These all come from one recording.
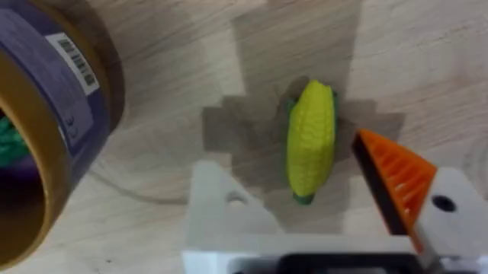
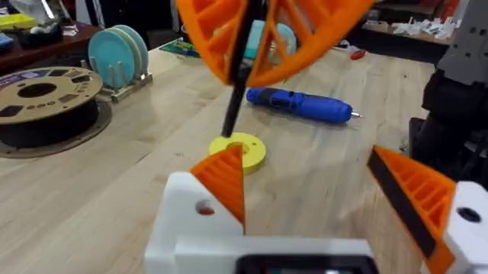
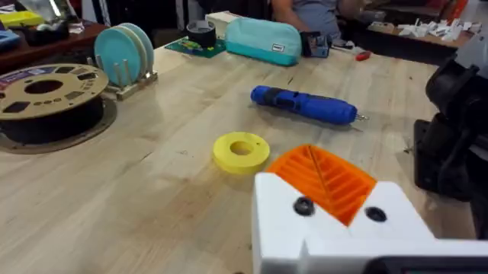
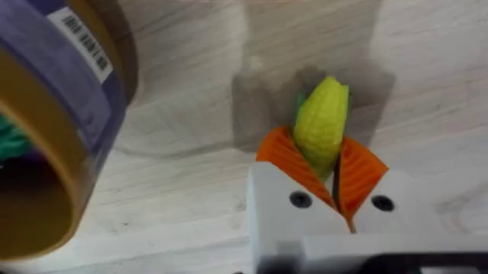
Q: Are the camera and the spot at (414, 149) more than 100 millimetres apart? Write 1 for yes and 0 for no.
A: 1
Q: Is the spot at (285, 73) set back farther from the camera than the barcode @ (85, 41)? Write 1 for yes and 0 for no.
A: 1
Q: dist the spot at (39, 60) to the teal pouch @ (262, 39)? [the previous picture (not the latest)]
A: About 885 millimetres.
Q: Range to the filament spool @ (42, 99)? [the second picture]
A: I'd say 436 millimetres.
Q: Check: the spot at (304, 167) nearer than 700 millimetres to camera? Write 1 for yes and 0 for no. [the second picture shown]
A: 1
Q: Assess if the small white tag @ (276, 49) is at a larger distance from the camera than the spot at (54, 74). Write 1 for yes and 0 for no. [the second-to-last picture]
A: 1
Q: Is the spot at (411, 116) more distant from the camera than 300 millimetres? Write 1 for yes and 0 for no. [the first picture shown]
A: 0
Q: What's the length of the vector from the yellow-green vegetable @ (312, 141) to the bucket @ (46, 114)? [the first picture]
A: approx 136 millimetres
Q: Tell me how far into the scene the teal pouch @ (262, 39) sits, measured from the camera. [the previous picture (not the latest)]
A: Depth: 764 millimetres.
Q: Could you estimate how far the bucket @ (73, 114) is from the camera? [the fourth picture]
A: 107 millimetres from the camera.
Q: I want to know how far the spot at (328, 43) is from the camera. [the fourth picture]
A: About 173 millimetres.
